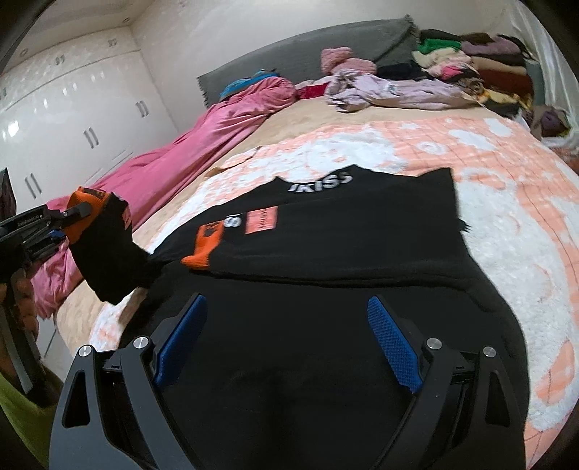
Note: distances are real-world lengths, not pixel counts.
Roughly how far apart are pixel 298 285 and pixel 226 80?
7.537 ft

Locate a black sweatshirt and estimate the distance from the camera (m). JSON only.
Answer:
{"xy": [344, 246], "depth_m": 0.224}

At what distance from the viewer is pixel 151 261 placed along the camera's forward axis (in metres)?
0.288

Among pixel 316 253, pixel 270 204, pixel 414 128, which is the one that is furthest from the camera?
pixel 414 128

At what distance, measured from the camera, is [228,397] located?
14.2 cm

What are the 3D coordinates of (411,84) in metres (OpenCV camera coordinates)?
(0.697, -0.871, 0.886)

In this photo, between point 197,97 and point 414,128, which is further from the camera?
point 197,97

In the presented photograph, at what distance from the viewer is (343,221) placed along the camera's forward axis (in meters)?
0.252

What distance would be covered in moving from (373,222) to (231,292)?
17.5 centimetres

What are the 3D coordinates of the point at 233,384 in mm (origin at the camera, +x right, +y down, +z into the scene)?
(-45, 120, 150)

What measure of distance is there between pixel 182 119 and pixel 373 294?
3.016 m

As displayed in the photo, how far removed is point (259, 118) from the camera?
1.079m

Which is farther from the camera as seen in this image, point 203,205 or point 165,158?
point 165,158

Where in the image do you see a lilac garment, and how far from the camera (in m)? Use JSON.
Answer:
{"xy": [391, 90], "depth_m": 0.687}

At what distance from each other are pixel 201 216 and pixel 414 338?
368 mm

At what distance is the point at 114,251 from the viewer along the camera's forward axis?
0.206 m

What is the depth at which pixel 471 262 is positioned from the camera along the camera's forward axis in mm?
148

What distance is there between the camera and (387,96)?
2.104ft

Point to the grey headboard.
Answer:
[324,43]

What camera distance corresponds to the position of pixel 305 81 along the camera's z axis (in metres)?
1.426
